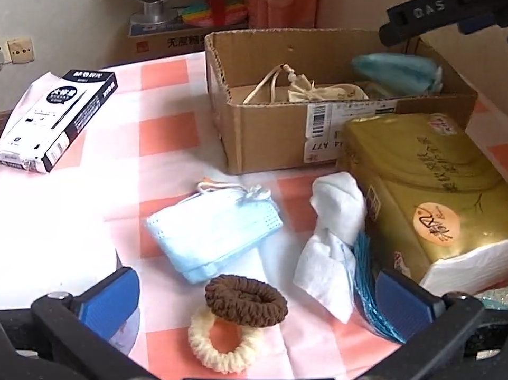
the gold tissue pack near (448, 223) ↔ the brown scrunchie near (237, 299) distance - 12.6 cm
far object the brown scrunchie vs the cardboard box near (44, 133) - the cardboard box
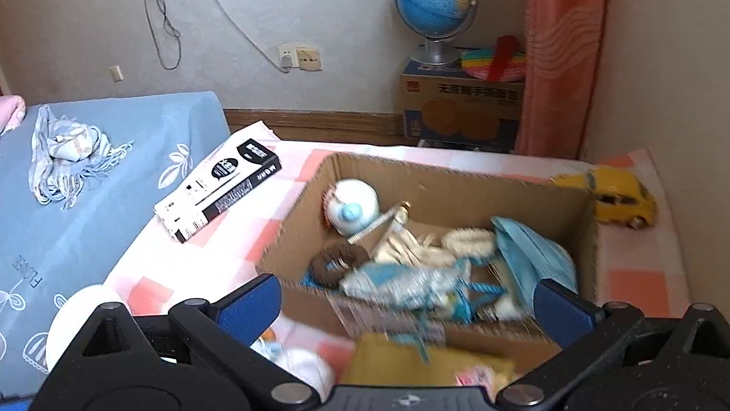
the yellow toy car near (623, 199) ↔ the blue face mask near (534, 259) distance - 14.1 cm
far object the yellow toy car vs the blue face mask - the yellow toy car
